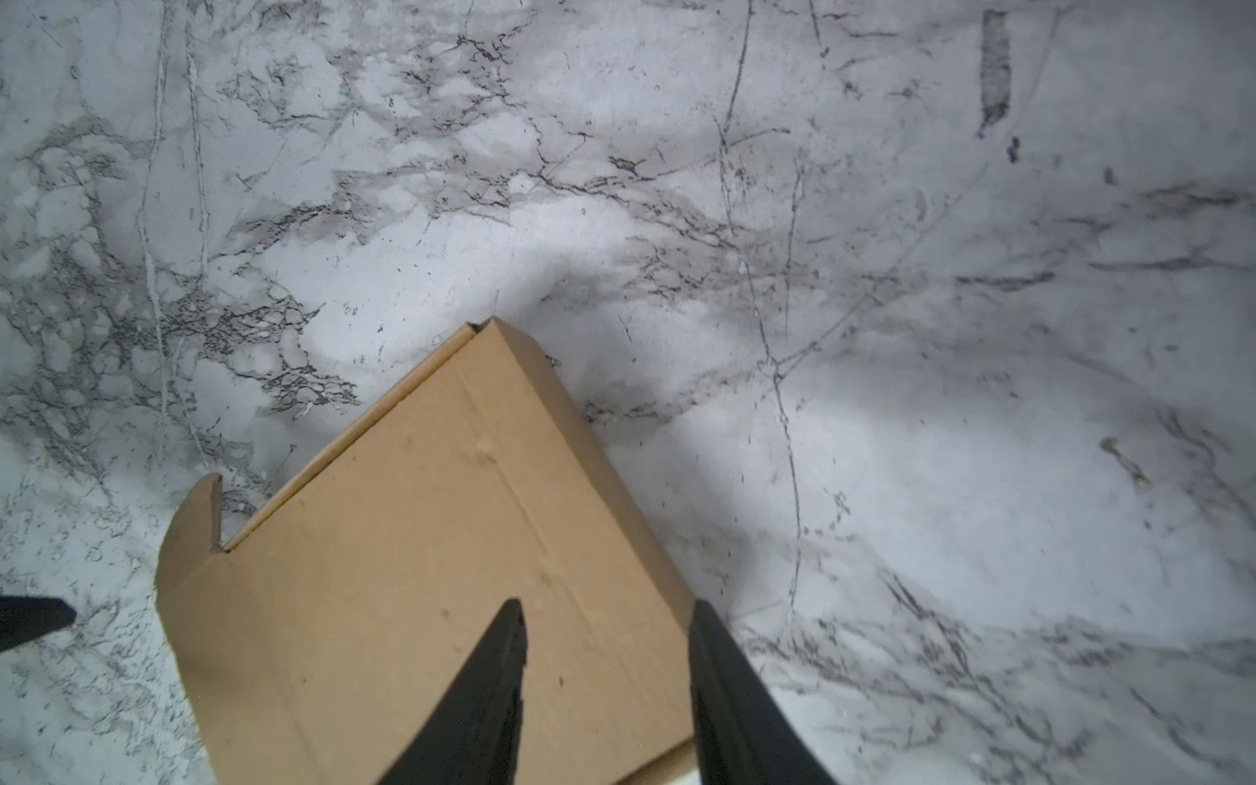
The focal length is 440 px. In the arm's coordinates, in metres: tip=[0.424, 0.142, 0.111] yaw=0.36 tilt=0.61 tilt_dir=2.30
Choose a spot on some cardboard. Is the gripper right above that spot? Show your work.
Cardboard: at (464, 502)
Spot straight below the gripper: (670, 531)
Offset right in the image ≈ -0.071 m
Offset up in the image ≈ 0.015 m
Image right, in the arm's axes = (cos(yaw), sin(yaw)) = (cos(0.36), sin(0.36)) = (0.936, 0.352)
Image up, in the arm's axes = (-sin(yaw), cos(yaw)) = (-0.352, 0.936)
Move = offset right × image right + offset up × image up = -0.071 × (0.936, 0.352) + 0.015 × (-0.352, 0.936) = (-0.072, -0.011) m
Goal = tip + move = (0.424, 0.142) + (-0.072, -0.011) = (0.352, 0.131) m
Distance to move = √((-0.072)² + (-0.011)²) = 0.073 m
Lined up (within 0.02 m)? 0.073 ≥ 0.02, so no
